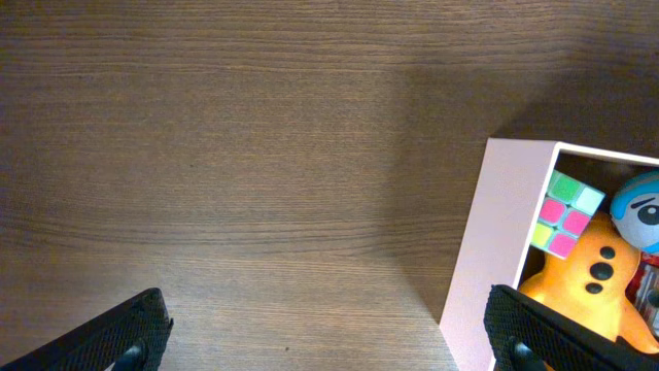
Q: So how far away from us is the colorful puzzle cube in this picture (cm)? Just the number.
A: 24.3
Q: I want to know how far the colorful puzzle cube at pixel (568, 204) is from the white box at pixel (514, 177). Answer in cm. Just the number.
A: 4.8
